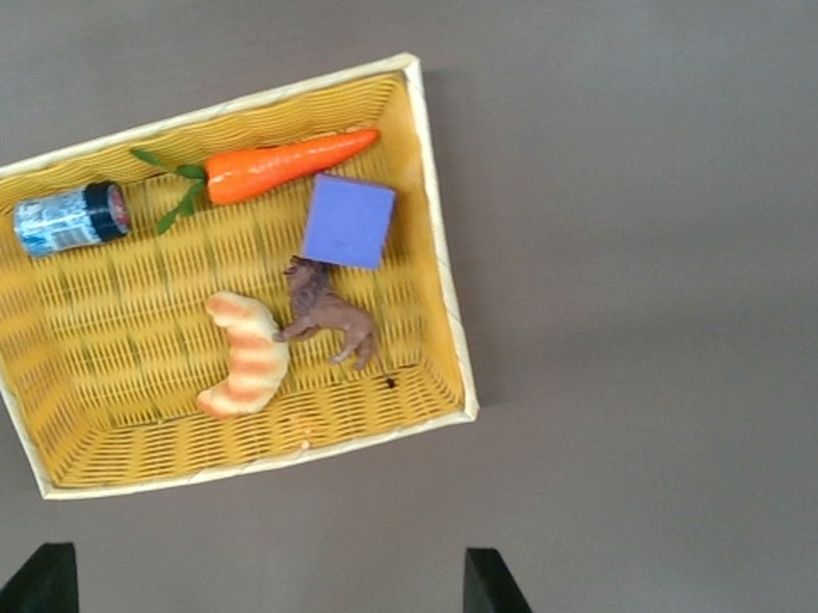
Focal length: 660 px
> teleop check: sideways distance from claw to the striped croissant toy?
left 0.039 m
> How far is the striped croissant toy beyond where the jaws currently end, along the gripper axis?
around 0.399 m
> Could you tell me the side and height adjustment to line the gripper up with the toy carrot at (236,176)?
left 0.053 m / up 0.133 m
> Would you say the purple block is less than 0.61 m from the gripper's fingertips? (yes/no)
yes
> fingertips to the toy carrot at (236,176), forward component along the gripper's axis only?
around 0.372 m
